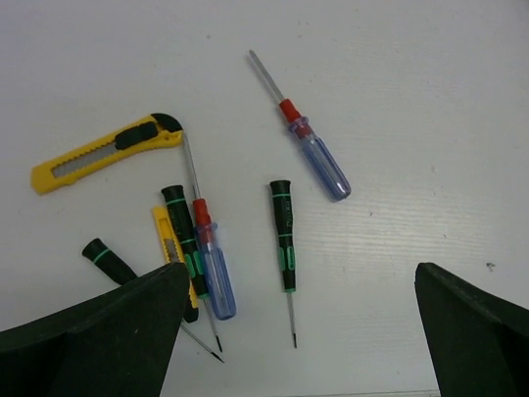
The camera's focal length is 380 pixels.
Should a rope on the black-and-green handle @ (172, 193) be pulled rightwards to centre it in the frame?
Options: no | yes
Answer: yes
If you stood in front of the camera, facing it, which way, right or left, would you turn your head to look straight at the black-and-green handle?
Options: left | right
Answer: right
